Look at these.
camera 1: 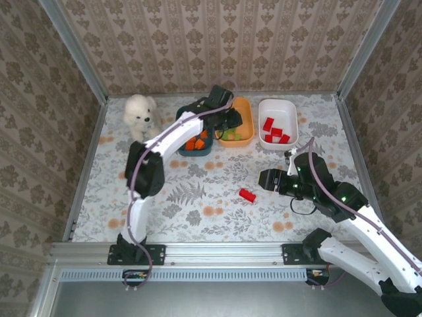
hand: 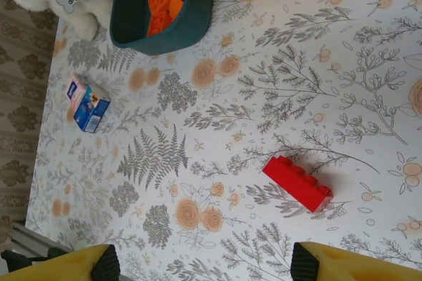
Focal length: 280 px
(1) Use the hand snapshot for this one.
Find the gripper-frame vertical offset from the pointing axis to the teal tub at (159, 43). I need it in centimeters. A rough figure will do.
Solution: up by 4
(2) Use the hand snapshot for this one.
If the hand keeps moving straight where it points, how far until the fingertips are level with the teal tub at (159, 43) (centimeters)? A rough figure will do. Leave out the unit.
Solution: 35
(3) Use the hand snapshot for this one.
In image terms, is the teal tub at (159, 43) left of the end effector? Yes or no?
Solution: yes
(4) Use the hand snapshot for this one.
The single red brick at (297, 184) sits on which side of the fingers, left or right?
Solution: right
